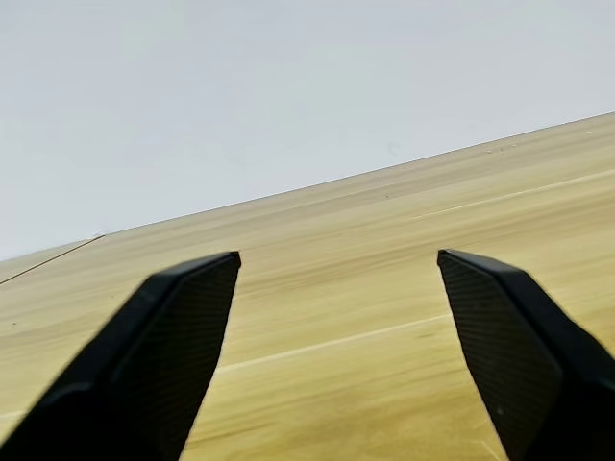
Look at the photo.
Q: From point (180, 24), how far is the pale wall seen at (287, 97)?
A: ~8.6 inches
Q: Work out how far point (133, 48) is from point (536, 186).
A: ~27.0 inches
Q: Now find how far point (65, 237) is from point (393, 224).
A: ~27.3 inches
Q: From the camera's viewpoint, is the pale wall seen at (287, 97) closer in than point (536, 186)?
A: Nope
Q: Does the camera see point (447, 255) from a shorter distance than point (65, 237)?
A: Yep
